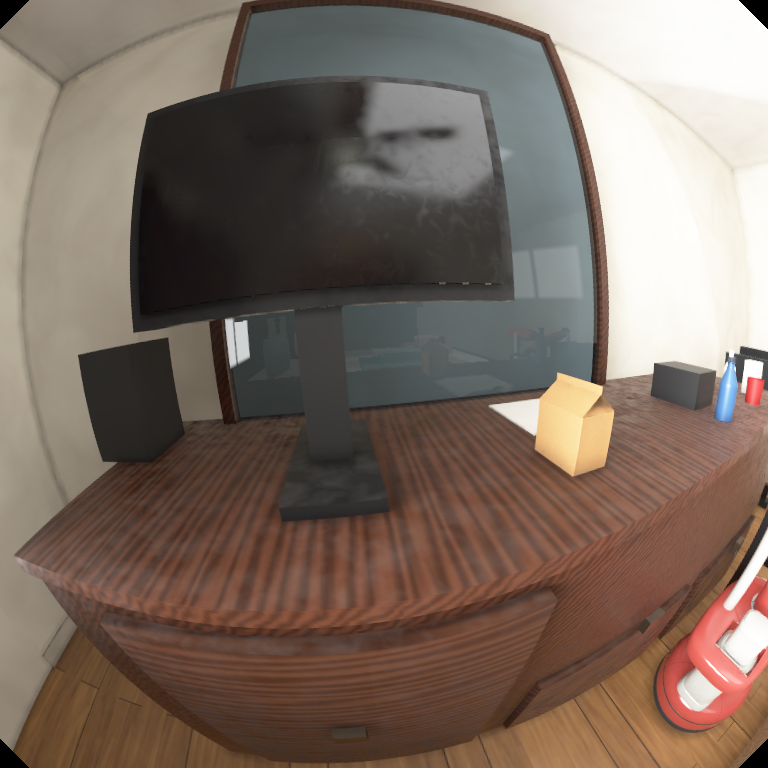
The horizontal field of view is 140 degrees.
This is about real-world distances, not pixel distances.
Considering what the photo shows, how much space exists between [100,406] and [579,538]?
3.204 ft

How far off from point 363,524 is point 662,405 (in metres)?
0.996

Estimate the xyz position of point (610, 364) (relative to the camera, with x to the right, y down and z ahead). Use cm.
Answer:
(111.6, -9.6, 127.3)

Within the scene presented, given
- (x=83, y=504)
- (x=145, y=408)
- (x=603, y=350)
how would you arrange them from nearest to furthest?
(x=83, y=504)
(x=145, y=408)
(x=603, y=350)

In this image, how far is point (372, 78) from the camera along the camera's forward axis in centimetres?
40.8

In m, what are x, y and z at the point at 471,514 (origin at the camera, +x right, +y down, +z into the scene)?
(0.126, 0.188, 0.415)

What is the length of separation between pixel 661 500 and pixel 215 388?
127.3 centimetres

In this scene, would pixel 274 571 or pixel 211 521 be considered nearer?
pixel 274 571

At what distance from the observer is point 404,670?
0.985ft

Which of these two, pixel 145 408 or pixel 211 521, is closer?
pixel 211 521

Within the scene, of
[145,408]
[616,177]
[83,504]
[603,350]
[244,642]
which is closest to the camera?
[244,642]

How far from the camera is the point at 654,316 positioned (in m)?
1.272

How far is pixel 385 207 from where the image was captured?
18.34 inches

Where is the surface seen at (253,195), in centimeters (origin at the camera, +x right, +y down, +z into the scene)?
(-21.7, -31.3, 42.7)

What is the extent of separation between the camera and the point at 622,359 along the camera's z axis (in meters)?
1.282

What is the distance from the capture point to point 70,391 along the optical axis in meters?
0.913

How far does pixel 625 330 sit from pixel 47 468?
10.035ft

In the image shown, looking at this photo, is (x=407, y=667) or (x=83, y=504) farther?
(x=83, y=504)

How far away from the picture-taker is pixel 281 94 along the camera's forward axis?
38.3 cm

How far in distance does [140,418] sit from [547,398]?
2.861 feet

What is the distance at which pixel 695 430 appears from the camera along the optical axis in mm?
531

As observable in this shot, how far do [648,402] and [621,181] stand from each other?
4.032 feet

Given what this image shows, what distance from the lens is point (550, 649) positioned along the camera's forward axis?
412mm
